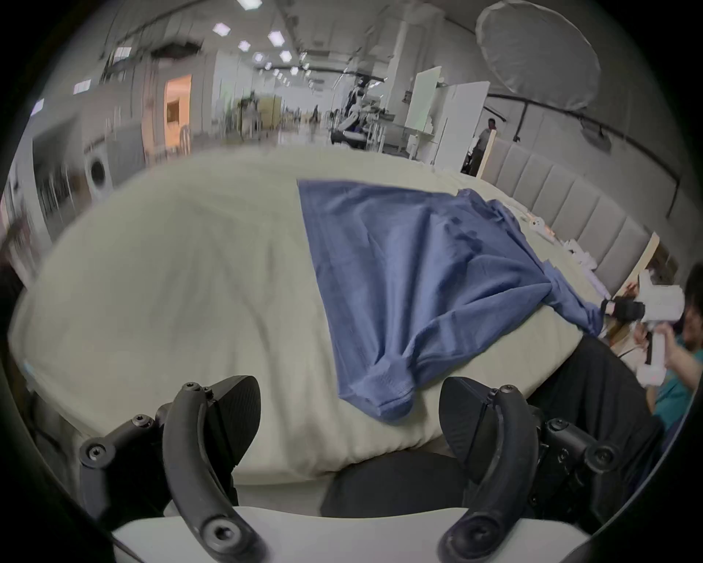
Tell me how far into the scene point (446, 165) sits, measured from the camera. Roughly is fine.
279 cm
Tell me how far into the scene point (427, 144) sits, measured from the camera. Roughly is fine.
337 cm
Tell me how far into the scene point (464, 352) sits, measured from the camera. Roughly is fine.
18 cm
